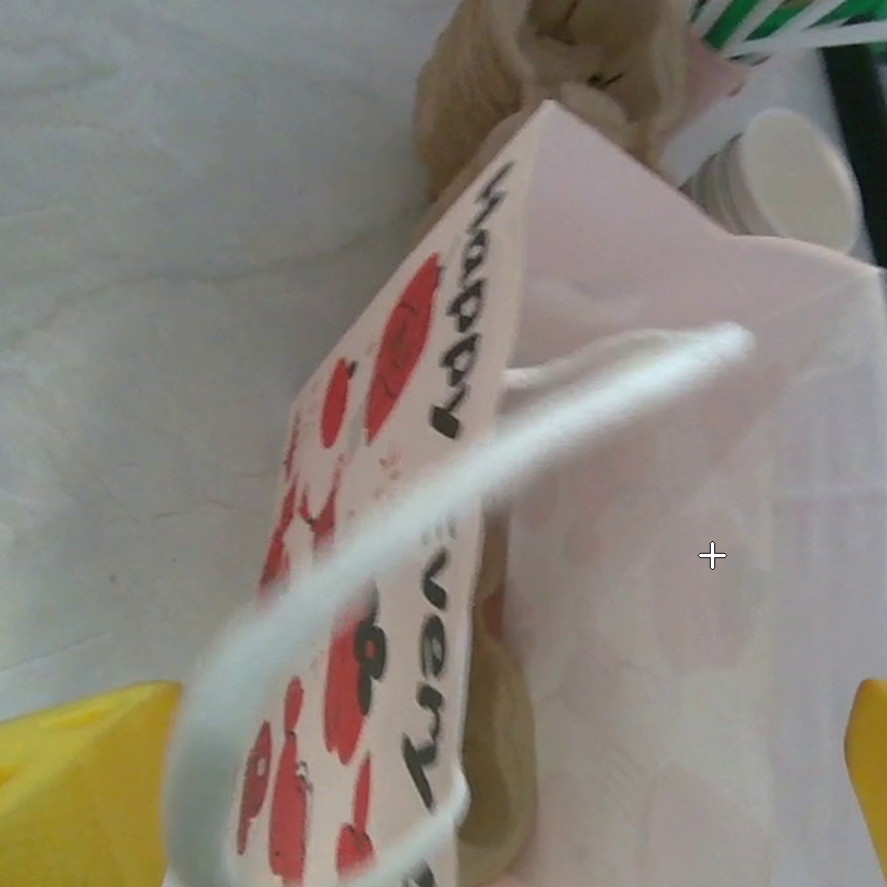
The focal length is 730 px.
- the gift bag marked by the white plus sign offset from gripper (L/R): 7 cm to the right
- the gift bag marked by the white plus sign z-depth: 25 cm
